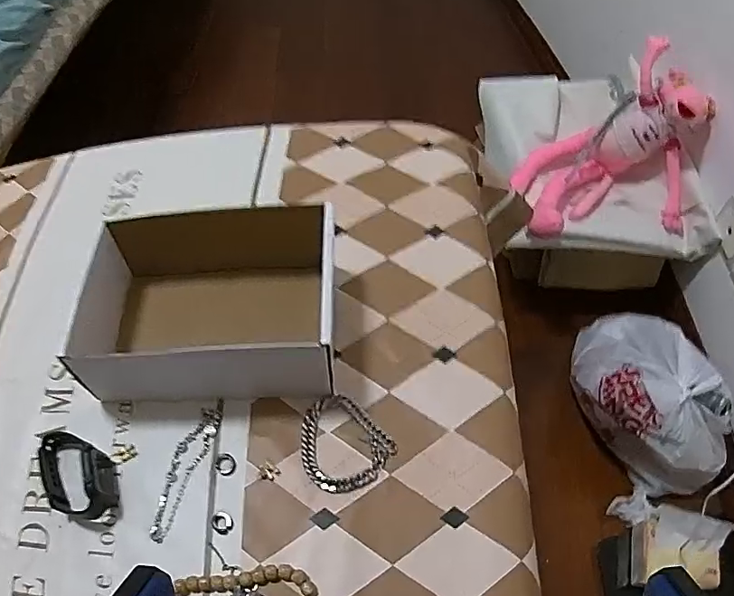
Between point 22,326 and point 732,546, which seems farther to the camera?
point 732,546

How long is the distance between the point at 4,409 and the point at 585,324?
0.888m

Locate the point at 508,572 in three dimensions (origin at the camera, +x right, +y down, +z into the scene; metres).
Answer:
(0.088, 0.170, 0.311)

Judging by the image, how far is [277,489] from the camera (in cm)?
34.5

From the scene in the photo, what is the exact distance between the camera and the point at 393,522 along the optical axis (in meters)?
0.332

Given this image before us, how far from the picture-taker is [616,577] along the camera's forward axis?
0.670 meters

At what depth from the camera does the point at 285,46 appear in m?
1.527

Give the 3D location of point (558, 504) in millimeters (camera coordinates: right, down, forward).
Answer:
(286, 302, 758)

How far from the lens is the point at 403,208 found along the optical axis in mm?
490

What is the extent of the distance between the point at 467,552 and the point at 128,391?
0.259 meters

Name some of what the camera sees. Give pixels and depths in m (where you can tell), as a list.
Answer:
- black wristband [81, 473]: 0.349 m
- empty white cardboard box [211, 299]: 0.431 m
- thick silver chain [348, 444]
- white plastic bag [654, 399]: 0.664 m
- pink plush toy [622, 146]: 0.850 m
- thin silver chain [183, 471]

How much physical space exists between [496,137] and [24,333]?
0.825 metres

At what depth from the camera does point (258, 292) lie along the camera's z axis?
435 millimetres

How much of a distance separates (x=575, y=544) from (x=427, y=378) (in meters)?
0.515

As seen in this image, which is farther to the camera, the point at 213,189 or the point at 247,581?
the point at 213,189

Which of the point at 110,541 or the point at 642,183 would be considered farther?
the point at 642,183

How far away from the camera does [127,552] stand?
1.043 feet

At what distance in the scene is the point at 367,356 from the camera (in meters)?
0.403
